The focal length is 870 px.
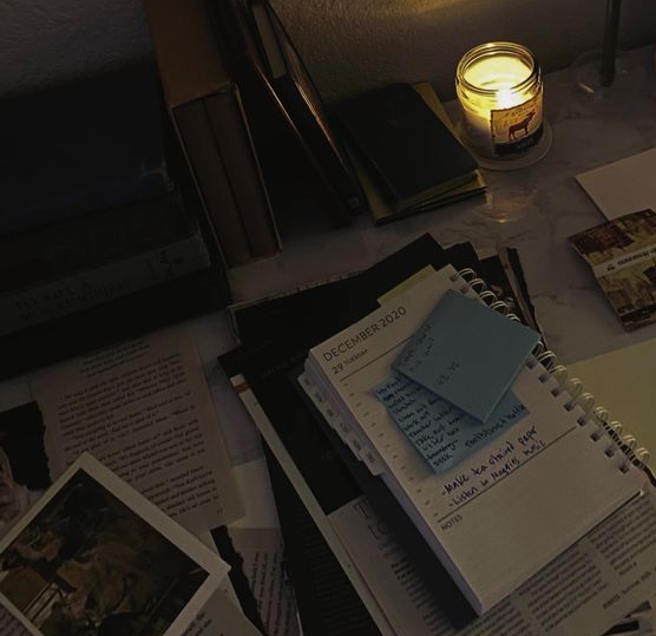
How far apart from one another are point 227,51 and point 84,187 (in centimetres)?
18

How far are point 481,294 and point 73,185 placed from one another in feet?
1.31

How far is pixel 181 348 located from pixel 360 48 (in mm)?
410

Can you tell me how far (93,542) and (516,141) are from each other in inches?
23.7

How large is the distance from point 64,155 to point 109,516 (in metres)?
0.34

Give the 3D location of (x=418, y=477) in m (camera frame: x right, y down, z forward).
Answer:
(0.08, 0.13, 0.74)

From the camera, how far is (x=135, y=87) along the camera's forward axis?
0.90m

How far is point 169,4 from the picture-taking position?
86 cm

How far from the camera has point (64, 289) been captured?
33.5 inches

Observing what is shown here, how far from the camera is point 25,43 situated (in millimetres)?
894

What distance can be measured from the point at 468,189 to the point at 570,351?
217 mm

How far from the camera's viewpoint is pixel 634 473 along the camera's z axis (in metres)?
0.73

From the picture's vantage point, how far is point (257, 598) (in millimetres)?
744

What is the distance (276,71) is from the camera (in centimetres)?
81

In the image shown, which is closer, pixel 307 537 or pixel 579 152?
pixel 307 537

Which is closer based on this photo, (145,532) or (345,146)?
(145,532)

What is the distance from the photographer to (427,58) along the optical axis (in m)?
1.04

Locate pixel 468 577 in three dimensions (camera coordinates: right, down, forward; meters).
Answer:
(0.11, 0.20, 0.70)

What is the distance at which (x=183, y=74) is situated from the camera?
0.80 m

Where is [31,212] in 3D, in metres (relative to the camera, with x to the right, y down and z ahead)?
(-0.27, -0.10, 0.80)
